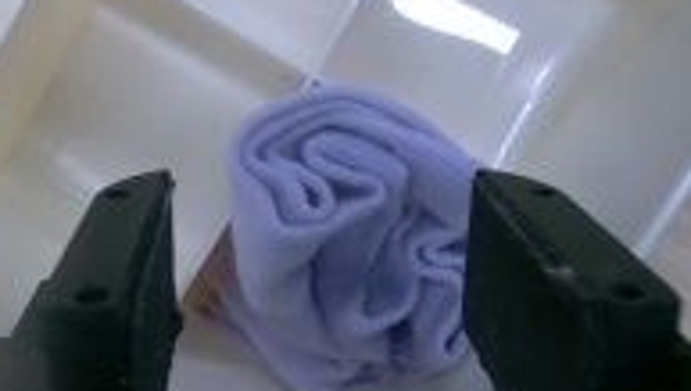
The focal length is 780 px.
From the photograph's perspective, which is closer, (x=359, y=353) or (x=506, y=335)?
(x=506, y=335)

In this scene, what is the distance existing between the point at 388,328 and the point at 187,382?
0.140 ft

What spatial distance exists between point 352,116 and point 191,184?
0.072 meters

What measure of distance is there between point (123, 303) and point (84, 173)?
13.3 cm

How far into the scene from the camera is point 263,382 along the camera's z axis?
17.4 cm

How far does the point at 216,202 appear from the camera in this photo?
19.8cm

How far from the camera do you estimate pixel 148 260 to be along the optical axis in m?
0.081

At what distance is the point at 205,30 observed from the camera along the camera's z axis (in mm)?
193

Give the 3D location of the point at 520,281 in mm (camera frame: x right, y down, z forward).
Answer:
(19, 9, 87)

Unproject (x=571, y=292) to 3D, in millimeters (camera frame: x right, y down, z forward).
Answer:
(21, 9, 77)

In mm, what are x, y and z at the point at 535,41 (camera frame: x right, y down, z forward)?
(46, -38, 199)

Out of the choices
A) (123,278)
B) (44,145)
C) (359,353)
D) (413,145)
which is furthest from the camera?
(44,145)

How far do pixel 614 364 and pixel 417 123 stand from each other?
0.243ft

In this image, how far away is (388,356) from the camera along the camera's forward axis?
0.538 feet

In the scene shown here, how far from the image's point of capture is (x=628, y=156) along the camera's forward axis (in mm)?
148

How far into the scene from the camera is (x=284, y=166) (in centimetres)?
13.5

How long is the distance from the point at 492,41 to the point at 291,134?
81mm

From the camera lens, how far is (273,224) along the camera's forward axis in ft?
0.430

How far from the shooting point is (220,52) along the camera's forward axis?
0.194m

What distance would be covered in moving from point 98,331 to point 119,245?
1.4 cm

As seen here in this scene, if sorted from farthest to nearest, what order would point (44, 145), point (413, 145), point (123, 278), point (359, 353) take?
point (44, 145) → point (359, 353) → point (413, 145) → point (123, 278)

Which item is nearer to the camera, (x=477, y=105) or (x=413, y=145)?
(x=413, y=145)

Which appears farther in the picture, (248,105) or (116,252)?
(248,105)
